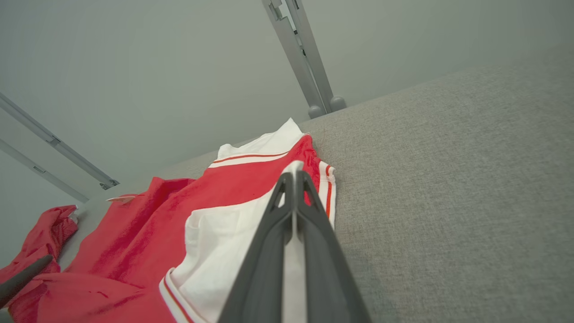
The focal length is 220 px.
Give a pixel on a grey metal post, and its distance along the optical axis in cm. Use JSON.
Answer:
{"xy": [301, 58], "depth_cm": 55.2}

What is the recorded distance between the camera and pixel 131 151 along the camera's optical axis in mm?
850

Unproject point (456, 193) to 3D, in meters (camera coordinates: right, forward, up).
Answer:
(0.125, 0.162, -0.024)

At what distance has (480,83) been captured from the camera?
0.24 m

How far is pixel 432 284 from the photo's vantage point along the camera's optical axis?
0.424ft

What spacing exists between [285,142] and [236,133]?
1.502 feet

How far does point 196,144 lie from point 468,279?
789 millimetres

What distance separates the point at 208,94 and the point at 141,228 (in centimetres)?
46.2

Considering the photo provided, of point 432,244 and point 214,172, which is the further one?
point 214,172

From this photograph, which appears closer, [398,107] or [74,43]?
[398,107]

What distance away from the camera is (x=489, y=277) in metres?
0.12

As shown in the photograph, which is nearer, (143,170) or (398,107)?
(398,107)

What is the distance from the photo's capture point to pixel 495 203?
0.15 m

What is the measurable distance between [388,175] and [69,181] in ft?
3.91

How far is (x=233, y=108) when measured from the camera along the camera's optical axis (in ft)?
2.17

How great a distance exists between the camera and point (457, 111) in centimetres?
22.2

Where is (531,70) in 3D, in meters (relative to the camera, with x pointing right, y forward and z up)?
(0.263, 0.225, 0.097)

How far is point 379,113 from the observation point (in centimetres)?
27.9
